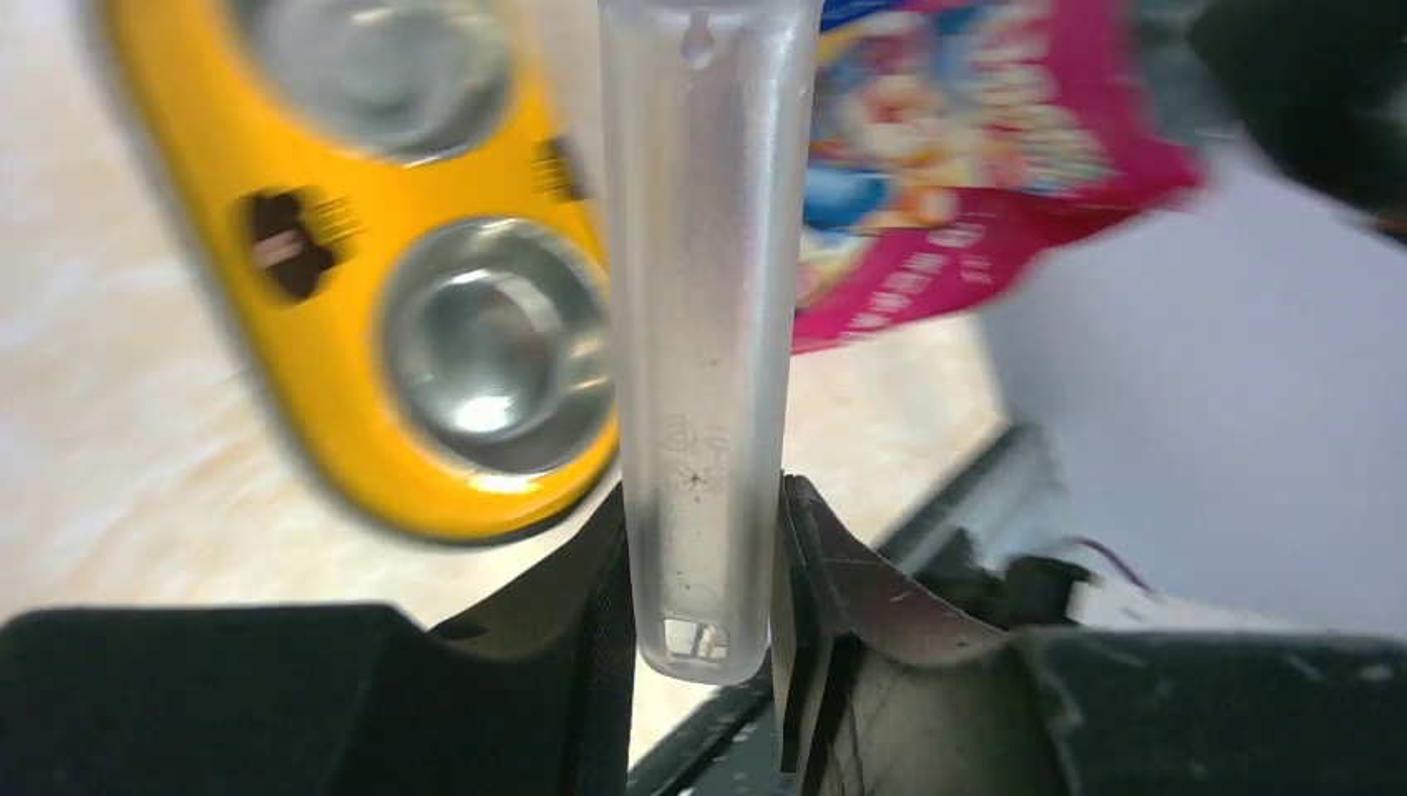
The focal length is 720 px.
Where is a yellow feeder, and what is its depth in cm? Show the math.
Pixel: (354, 136)
Edges: (229, 304), (564, 151)
Span in pixels = sqrt((564 - 229)**2 + (304 - 151)**2) = 368 px
Physical span ~ 18.8 cm
Depth = focal length * physical span / span in pixels = 720 * 18.8 / 368 = 36.8 cm
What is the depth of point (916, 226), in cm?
41.8
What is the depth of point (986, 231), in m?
0.41
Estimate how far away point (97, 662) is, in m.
0.03
